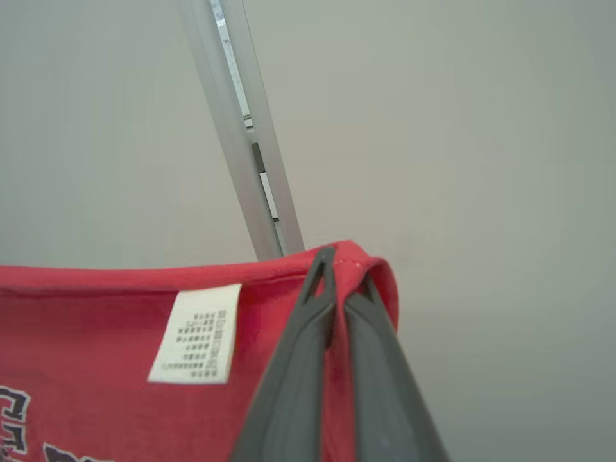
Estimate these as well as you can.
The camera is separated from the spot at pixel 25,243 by 65.3 cm.
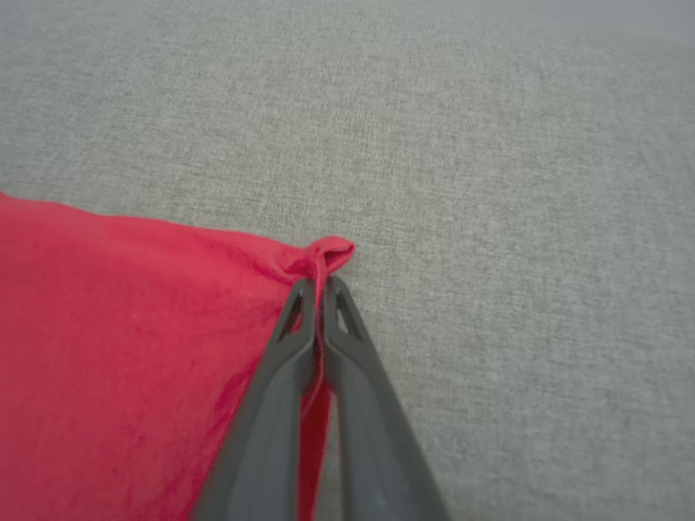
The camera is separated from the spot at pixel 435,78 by 16.4 cm.
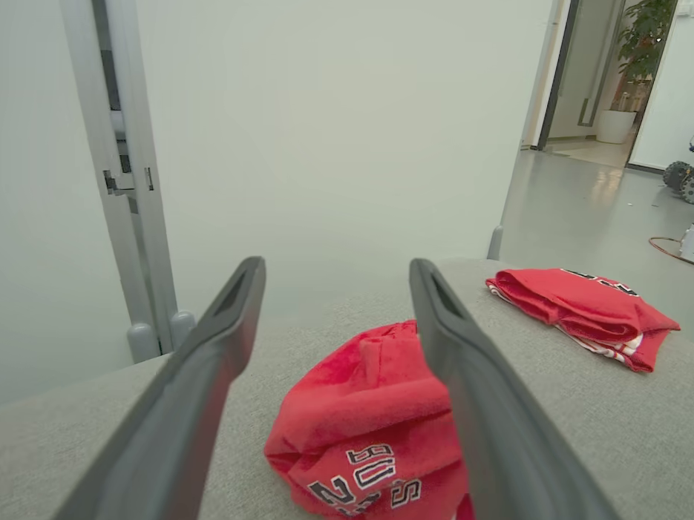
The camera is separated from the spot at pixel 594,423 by 33.1 cm.
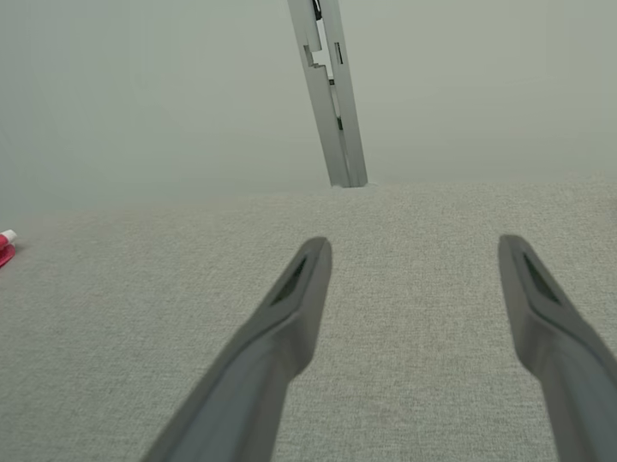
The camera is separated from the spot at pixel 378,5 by 65.7 cm.
